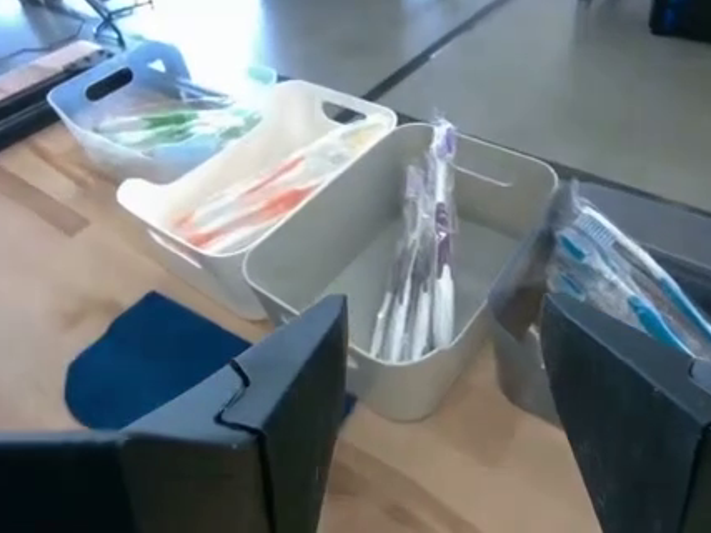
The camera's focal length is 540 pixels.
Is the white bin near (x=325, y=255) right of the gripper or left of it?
Left.
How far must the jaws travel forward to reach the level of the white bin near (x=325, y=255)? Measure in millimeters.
274mm.
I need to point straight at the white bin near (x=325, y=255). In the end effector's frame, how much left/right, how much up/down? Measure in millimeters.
Left: 70mm, down: 105mm.
